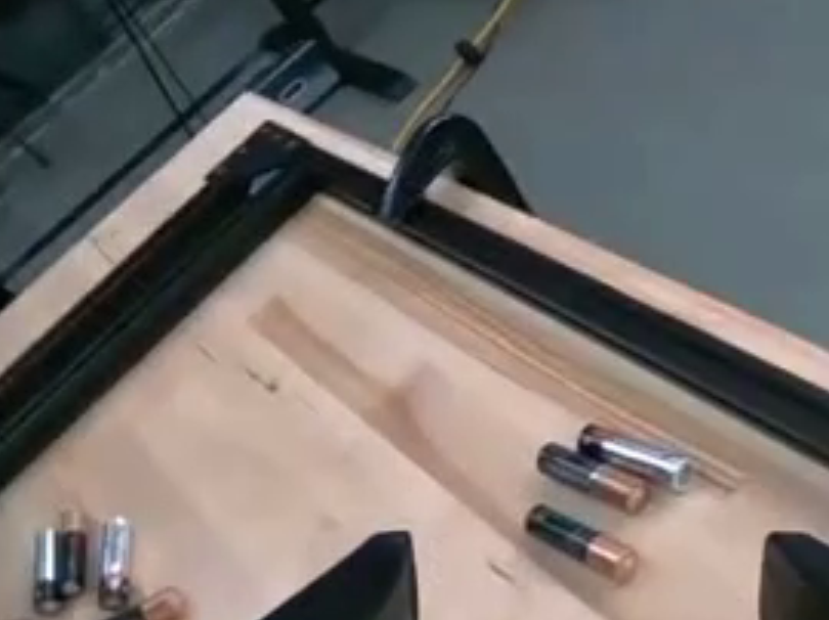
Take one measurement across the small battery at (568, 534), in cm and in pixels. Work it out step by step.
Physical size ~ 4.9 cm
Opposite edges: (529, 513), (635, 570)
Size in pixels = sqrt((635 - 529)**2 + (570 - 513)**2) = 120 px
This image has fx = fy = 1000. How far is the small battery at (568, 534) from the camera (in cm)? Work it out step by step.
Depth = focal length * physical size / size in pixels = 1000 * 4.9 / 120 = 40.8 cm
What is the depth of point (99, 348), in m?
0.616
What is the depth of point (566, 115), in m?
2.088
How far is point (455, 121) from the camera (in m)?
0.562
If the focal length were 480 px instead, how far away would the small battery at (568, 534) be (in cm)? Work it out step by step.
Depth = focal length * physical size / size in pixels = 480 * 4.9 / 120 = 19.6 cm
